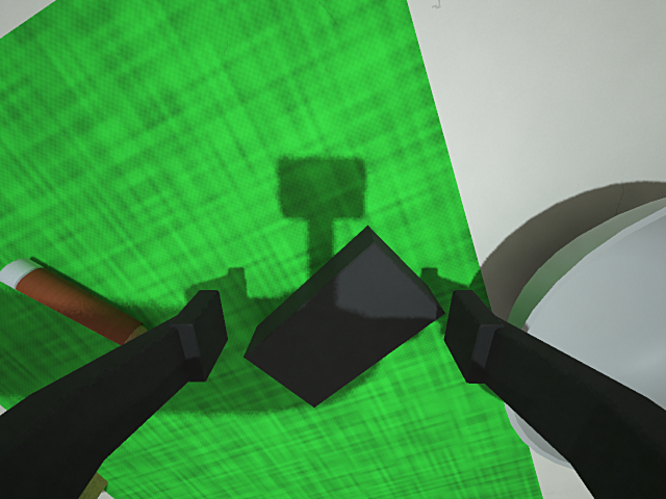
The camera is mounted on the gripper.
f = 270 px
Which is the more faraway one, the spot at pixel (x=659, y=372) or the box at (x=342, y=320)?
spot at pixel (x=659, y=372)
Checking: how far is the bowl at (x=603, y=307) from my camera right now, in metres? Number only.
0.152
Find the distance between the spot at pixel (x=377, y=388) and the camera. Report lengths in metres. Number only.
0.182
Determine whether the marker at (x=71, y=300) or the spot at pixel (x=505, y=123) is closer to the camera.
spot at pixel (x=505, y=123)
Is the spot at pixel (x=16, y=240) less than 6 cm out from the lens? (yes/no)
no
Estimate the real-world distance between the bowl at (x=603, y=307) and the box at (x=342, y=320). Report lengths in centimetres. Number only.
14.8
